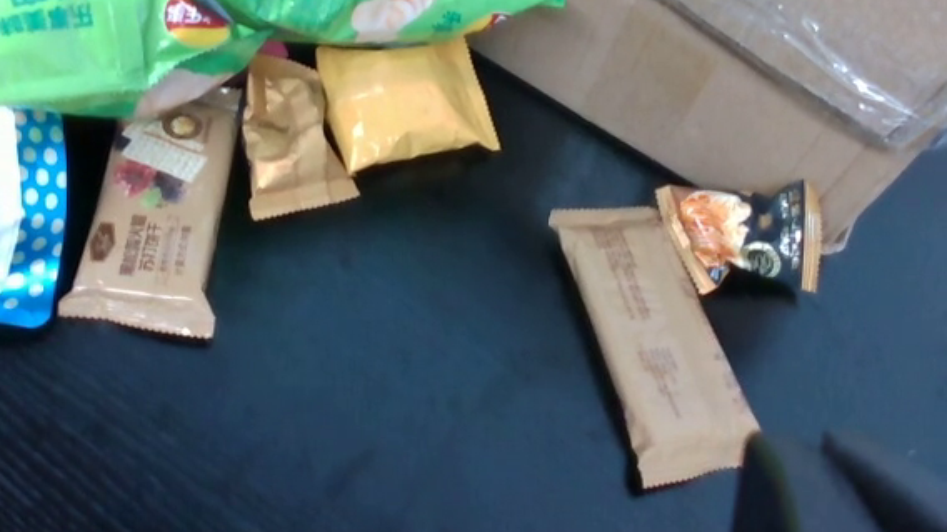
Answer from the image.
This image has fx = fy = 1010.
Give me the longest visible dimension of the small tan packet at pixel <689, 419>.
132 mm

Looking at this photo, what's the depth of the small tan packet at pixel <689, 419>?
442 mm

